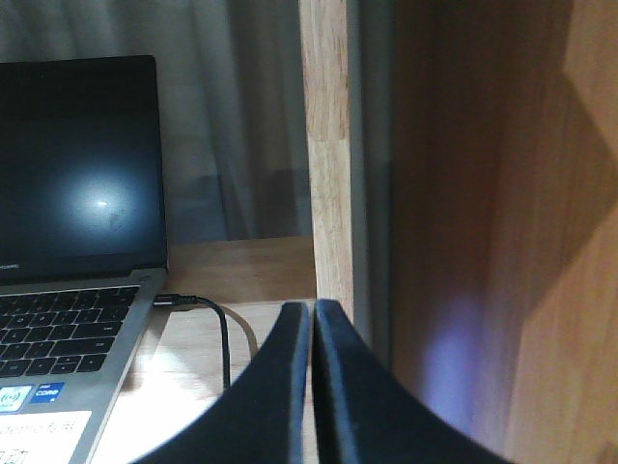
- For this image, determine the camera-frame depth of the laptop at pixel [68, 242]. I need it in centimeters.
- Approximately 48.0cm.
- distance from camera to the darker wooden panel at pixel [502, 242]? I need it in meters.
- The depth is 0.399m.
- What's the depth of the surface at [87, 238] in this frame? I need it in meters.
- 0.481m from the camera.
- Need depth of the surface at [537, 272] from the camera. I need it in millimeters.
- The depth is 355mm.
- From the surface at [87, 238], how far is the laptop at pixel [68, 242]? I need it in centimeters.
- Around 1.9cm.
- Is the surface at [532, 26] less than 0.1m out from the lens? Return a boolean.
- False
